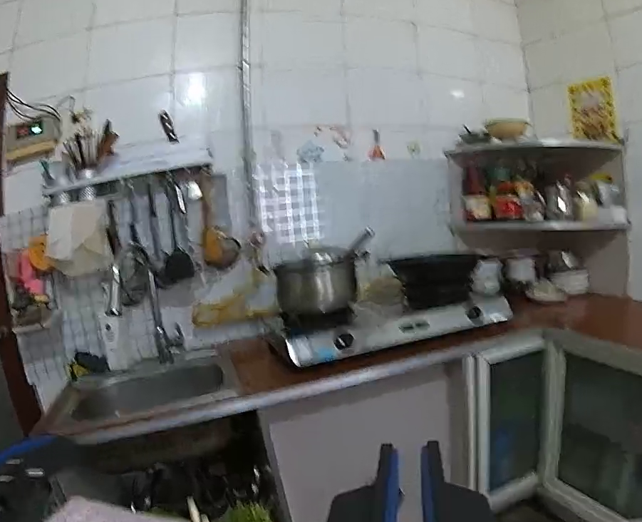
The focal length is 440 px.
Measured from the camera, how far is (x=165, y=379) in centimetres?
120.4

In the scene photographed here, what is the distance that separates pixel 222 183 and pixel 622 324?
55.22 inches

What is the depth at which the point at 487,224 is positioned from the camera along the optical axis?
1646 mm

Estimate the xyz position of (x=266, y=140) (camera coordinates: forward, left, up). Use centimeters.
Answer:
(154.8, 20.8, 43.6)

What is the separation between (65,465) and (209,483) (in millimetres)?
1307

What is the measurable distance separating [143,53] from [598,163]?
1.822 meters

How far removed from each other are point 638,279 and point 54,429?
2.035 m

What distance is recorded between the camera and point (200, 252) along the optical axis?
1443 mm

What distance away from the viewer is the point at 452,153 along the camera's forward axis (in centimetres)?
175.0

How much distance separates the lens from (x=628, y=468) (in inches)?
37.79

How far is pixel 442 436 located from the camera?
1234 millimetres

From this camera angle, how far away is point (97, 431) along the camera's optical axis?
2.853 feet

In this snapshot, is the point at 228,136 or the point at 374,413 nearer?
the point at 374,413

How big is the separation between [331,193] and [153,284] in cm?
71.8

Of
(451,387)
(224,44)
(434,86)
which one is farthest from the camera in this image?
(434,86)

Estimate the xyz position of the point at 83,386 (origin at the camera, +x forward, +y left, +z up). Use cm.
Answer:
(118.0, 75.5, -34.3)

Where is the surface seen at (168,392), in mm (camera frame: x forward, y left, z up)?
(1097, 421, -332)

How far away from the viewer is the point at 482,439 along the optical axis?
3.941 ft

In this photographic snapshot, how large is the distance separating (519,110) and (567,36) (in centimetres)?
46.0

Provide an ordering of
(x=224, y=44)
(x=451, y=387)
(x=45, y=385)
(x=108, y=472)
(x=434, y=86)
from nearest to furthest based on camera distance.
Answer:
(x=108, y=472), (x=451, y=387), (x=45, y=385), (x=224, y=44), (x=434, y=86)

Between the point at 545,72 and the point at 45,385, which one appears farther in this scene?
the point at 545,72

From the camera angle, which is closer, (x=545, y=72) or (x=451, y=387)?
(x=451, y=387)

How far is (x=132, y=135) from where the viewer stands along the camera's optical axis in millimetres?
1407
